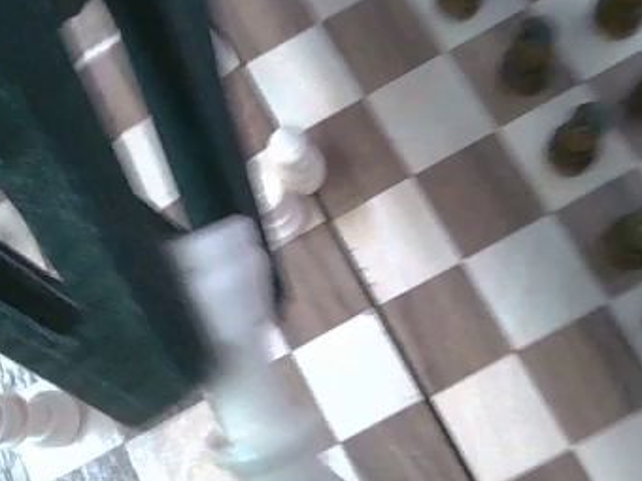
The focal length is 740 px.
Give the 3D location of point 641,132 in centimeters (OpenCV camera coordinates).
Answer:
(9.5, -3.2, 22.6)

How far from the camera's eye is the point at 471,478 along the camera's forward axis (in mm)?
208

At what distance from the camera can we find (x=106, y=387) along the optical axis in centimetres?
9.4

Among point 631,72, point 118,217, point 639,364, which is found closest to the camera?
point 118,217

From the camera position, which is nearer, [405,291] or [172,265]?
[172,265]

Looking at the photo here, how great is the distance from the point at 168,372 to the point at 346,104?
162 millimetres

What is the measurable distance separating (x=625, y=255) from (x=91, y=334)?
16.7 centimetres

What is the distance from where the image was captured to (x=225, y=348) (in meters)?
0.09

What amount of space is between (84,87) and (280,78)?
16.7 centimetres

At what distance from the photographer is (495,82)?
235 mm

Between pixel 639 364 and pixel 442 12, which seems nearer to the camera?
pixel 639 364

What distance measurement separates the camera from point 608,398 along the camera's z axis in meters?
0.21

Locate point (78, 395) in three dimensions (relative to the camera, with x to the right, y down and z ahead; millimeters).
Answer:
(-32, 21, 96)

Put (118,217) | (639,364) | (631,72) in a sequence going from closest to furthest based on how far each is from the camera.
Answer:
(118,217) < (639,364) < (631,72)

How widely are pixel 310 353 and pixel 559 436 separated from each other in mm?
75

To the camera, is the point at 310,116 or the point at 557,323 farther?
the point at 310,116

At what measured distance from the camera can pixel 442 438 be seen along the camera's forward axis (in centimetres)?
21.2

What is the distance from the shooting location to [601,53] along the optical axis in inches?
9.18

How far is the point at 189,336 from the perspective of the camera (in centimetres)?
9.1

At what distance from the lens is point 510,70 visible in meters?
0.23

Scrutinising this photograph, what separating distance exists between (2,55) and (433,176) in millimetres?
171

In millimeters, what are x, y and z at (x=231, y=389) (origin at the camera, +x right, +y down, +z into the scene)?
(-12, 20, 95)

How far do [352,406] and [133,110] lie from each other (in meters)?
0.12
